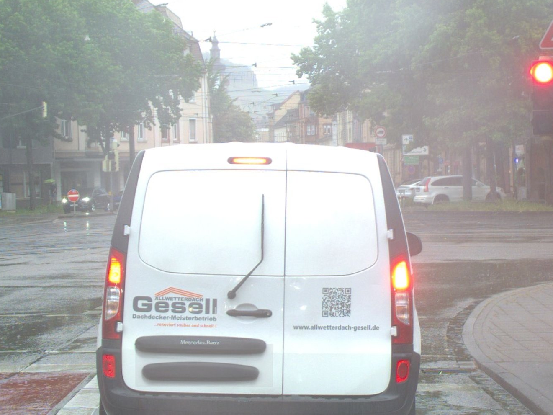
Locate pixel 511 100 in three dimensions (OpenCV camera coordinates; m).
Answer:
(10.58, -4.79, 64.49)

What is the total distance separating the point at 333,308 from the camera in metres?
7.40

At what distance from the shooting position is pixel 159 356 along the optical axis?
7461 millimetres

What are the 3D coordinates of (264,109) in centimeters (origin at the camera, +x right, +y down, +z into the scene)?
(-6, -50, 745)

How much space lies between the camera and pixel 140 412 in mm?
7383

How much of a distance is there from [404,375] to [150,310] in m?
1.35

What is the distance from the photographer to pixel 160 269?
24.6ft

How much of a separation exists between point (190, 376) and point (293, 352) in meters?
0.55

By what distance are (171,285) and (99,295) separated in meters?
0.38

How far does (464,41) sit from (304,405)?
55541 mm

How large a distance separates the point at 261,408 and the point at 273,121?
4.81ft

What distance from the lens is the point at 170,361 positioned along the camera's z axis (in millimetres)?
7434

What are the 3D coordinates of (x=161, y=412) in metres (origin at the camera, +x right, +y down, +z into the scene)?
(-0.59, 1.05, 7.39)

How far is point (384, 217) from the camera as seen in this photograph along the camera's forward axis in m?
7.48

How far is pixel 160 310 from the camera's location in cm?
742

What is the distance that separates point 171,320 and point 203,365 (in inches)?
11.3

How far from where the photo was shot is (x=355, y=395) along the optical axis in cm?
741

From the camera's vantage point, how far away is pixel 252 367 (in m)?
7.44
